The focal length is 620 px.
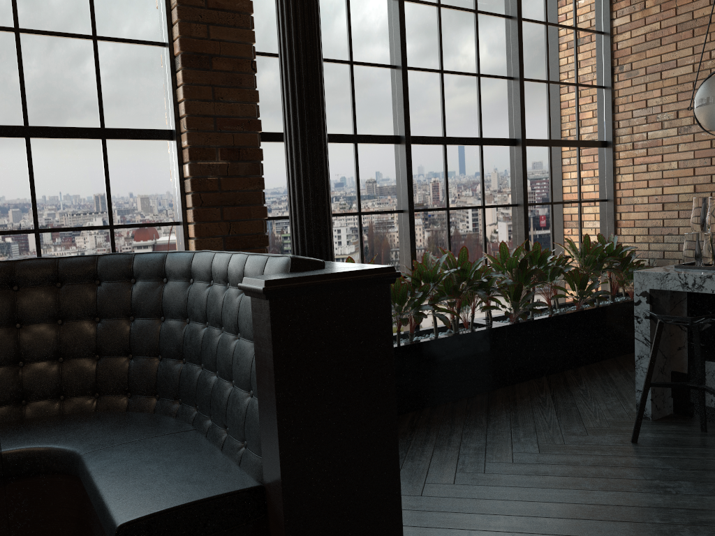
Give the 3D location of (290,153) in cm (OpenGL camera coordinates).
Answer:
(-30, 52, -282)

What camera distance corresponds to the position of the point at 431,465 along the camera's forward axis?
3.24m

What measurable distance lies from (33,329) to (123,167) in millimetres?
1181

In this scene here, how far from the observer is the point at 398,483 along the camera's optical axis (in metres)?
2.07

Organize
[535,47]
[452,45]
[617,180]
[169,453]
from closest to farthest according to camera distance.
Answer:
[169,453] < [452,45] < [535,47] < [617,180]

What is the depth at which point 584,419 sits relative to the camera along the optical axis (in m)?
3.79

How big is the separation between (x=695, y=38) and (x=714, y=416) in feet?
10.8

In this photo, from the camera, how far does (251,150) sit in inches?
151

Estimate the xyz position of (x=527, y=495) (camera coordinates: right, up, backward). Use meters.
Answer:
(0.78, -1.04, -2.84)

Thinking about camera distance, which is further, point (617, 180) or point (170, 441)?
point (617, 180)

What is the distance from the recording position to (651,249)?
569cm

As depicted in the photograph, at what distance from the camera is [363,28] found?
14.6ft

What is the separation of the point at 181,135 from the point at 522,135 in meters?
2.91

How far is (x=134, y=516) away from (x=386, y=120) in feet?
11.4

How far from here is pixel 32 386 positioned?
2803 mm

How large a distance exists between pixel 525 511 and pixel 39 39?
3.44 metres

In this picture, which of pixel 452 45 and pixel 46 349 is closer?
pixel 46 349

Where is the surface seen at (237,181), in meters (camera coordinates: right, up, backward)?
(-0.73, 0.53, -3.79)

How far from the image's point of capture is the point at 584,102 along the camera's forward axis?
5.78 meters

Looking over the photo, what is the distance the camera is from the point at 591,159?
587 centimetres

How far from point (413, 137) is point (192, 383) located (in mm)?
2822

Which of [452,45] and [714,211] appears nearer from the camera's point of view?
[714,211]

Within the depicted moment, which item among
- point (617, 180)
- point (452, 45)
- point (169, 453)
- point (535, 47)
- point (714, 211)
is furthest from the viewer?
point (617, 180)
